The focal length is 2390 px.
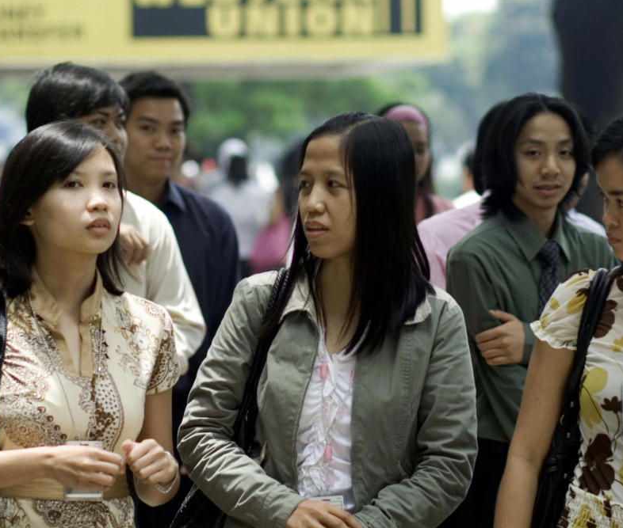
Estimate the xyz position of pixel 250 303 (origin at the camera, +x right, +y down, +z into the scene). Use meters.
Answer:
(-0.16, 0.10, 6.22)

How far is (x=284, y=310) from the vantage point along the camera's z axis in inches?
240

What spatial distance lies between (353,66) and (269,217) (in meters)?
15.2

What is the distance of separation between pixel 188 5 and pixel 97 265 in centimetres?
2832

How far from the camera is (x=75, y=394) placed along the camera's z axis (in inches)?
234

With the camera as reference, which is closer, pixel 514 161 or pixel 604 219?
pixel 604 219

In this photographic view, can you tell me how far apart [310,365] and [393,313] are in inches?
10.8

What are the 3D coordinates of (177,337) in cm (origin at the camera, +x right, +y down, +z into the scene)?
(-47, 26, 829)

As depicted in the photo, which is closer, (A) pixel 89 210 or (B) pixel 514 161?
(A) pixel 89 210

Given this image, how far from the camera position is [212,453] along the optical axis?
230 inches

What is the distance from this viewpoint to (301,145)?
255 inches

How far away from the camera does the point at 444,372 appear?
5943mm

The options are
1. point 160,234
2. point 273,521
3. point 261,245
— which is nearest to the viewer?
point 273,521

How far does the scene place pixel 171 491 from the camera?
244 inches

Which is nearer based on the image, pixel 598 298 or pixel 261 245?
pixel 598 298

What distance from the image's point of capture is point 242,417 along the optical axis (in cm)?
608

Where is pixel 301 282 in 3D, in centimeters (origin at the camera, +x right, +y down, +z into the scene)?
(-3, 5, 630)

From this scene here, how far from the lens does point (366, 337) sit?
6008 mm

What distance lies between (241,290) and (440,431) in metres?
0.76

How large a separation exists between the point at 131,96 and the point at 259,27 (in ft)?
78.4

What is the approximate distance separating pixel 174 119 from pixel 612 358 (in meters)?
4.99

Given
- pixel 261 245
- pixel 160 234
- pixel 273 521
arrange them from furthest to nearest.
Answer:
pixel 261 245 > pixel 160 234 > pixel 273 521

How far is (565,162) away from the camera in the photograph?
345 inches
